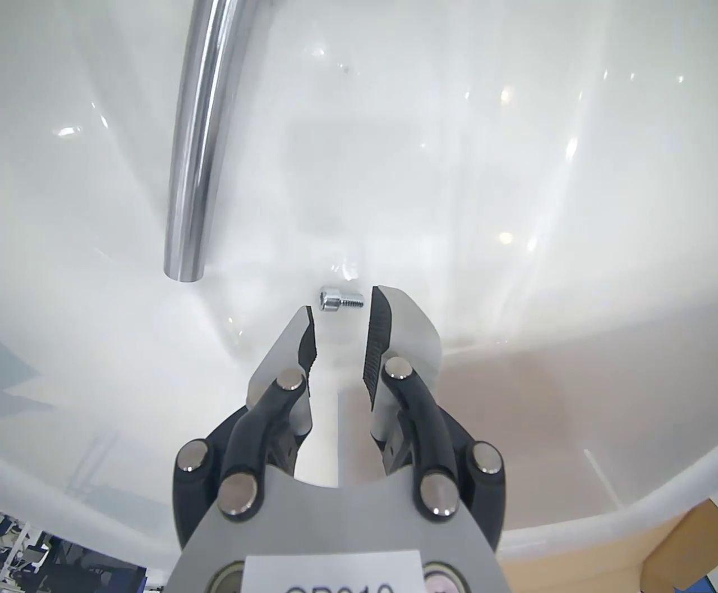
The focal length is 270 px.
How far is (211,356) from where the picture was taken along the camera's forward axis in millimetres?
176

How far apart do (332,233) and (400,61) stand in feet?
0.235

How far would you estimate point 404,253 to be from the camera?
13.8cm

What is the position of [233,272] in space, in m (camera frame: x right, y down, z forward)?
(-0.061, -0.010, 0.141)

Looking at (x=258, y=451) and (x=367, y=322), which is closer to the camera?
(x=258, y=451)

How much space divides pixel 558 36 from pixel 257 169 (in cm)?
12.5

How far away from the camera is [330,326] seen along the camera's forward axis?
6.52 inches

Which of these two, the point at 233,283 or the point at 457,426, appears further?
the point at 233,283

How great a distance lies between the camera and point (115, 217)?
12.1 centimetres

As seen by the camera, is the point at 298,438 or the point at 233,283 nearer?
the point at 298,438

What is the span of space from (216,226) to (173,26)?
73 millimetres

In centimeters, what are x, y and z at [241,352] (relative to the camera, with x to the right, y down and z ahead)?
(-7.0, 3.9, 17.5)

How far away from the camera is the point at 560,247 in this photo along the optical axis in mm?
140

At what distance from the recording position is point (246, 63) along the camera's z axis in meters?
0.090

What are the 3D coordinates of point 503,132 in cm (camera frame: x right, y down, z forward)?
(6.4, -6.5, 10.6)

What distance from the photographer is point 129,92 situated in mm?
93

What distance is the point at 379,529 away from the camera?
0.051 m

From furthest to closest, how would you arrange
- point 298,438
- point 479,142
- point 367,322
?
point 367,322
point 479,142
point 298,438

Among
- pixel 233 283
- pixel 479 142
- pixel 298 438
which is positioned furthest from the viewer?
pixel 233 283

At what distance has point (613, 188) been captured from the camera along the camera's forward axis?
0.395 ft

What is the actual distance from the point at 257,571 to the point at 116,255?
14.9 centimetres

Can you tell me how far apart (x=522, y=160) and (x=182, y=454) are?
16.1cm

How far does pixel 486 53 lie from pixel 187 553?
162 mm
